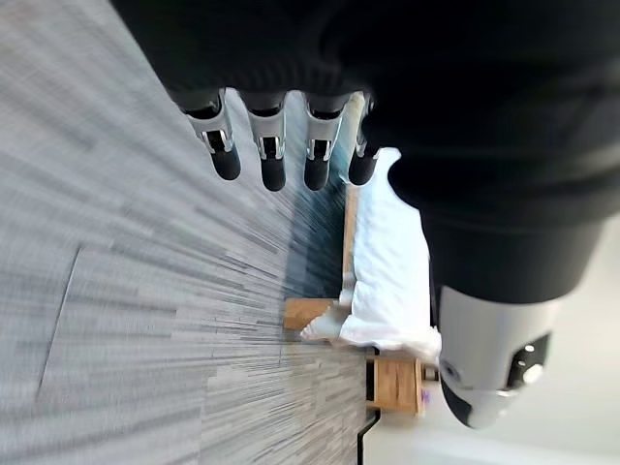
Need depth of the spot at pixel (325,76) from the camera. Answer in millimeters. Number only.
74
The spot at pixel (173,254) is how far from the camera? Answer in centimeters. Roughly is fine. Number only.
79
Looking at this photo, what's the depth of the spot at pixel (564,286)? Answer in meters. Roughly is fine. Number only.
0.08
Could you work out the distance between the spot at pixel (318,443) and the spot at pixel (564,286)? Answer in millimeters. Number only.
1714
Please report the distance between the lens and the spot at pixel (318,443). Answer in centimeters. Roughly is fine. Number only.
151
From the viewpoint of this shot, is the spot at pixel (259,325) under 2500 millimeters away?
yep
